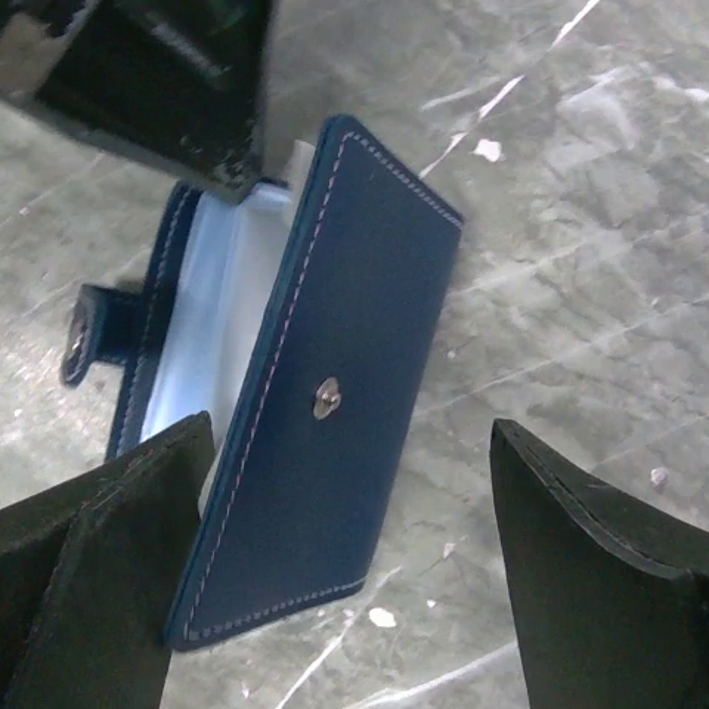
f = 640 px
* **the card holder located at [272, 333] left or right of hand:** Left.
